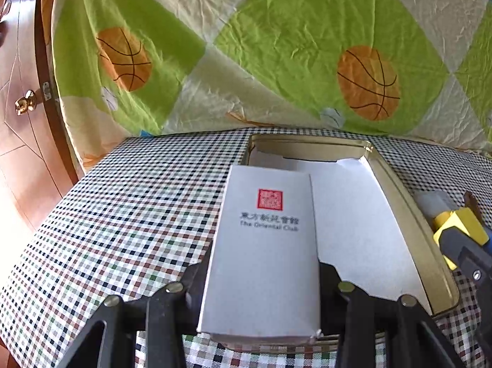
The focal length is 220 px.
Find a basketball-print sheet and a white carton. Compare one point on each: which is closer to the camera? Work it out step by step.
Basketball-print sheet: at (395, 43), depth ≈ 29.5 cm
White carton: at (261, 295), depth ≈ 6.6 cm
Comparison: 6.6 < 29.5
Closer: white carton
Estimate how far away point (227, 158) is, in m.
0.37
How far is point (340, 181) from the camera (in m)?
0.30
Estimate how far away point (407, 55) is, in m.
0.31
